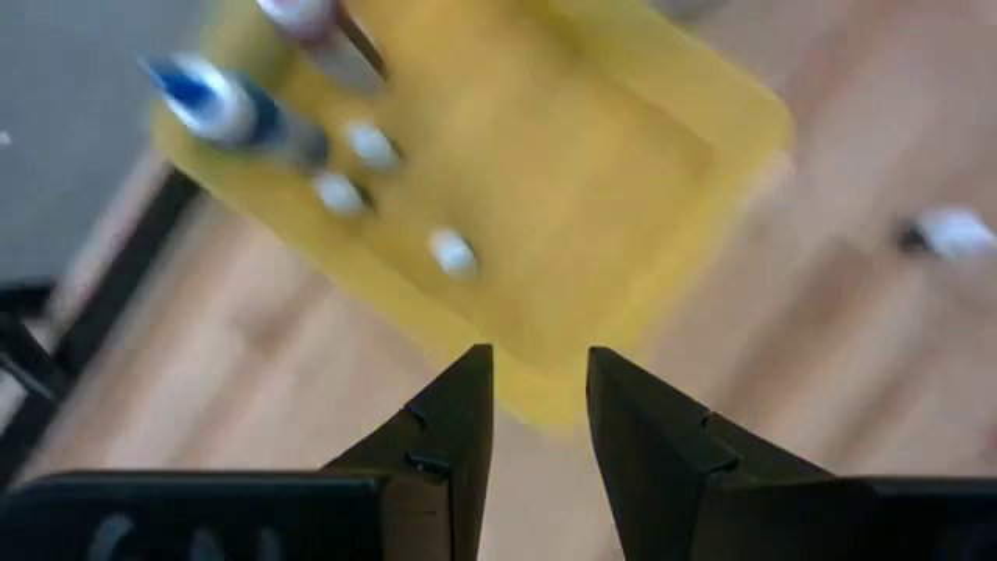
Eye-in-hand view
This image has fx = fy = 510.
- Suppose someone rolled the bottle @ (x=229, y=114) directly at the white cap @ (x=447, y=246). Would it head toward the right or left of the photo?
- right
- Turned a quarter turn counterclockwise, would the bottle @ (x=229, y=114) sit above the white cap @ (x=447, y=246) in the picture?
- no
